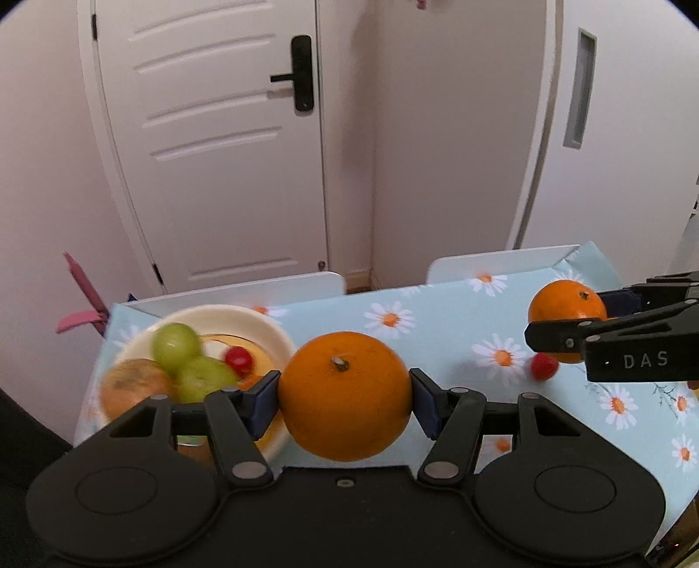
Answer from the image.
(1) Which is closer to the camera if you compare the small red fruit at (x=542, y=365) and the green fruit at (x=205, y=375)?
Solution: green fruit
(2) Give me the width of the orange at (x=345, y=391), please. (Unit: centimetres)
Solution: 5.3
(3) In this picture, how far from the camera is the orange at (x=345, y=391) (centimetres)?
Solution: 11.8
